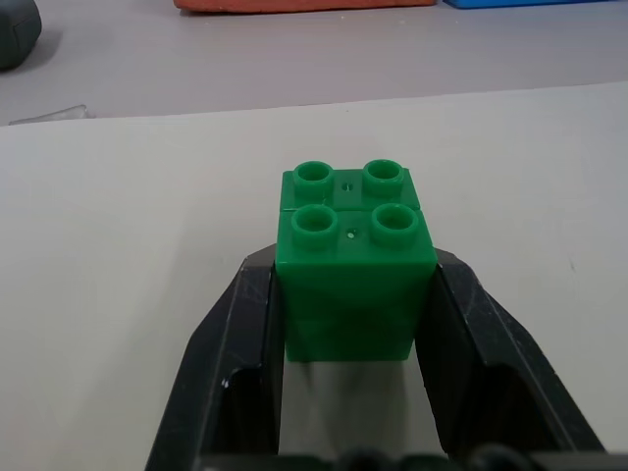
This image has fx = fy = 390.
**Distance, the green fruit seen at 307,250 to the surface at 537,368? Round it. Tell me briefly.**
I don't see the green fruit anywhere in the frame.

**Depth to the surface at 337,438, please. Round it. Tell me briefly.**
0.08 m or so.

